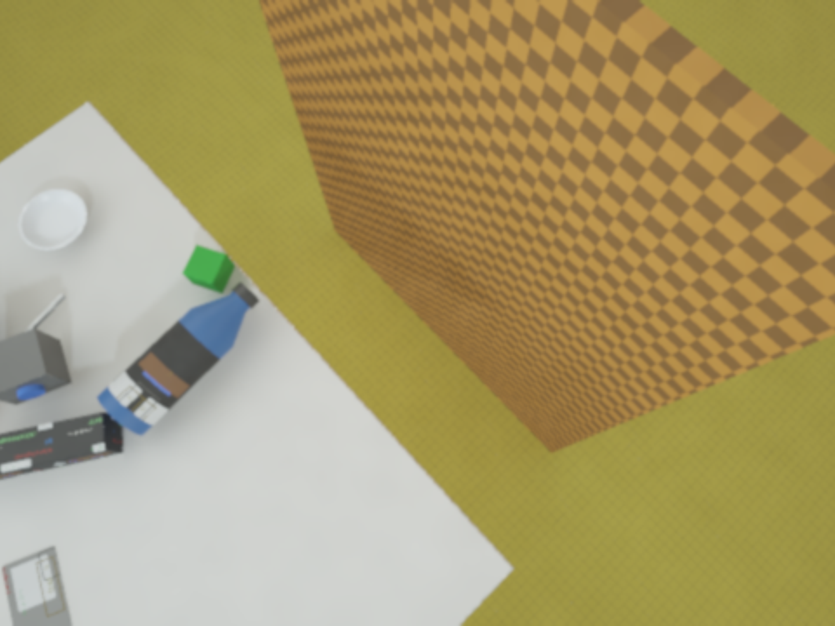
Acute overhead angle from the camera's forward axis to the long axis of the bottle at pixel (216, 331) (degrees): 45
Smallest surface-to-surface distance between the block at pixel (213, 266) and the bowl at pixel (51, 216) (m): 0.143
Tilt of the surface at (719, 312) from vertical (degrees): 0
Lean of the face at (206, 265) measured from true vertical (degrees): 90
